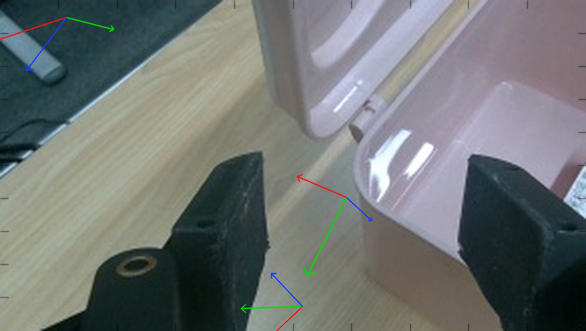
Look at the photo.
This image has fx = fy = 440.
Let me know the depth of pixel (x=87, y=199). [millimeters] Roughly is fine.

That's 352 millimeters.

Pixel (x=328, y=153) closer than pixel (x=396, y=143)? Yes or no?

No.

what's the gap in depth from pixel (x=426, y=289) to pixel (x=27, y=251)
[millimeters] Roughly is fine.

Close to 113 millimeters.

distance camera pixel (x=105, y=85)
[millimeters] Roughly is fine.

Somewhere near 1277 millimeters.

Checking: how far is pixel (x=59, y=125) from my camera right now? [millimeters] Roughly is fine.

1221 millimeters from the camera.

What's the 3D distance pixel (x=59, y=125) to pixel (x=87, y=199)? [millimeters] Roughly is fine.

Approximately 997 millimeters.

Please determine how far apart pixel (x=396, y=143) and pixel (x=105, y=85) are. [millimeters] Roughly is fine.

Roughly 1220 millimeters.

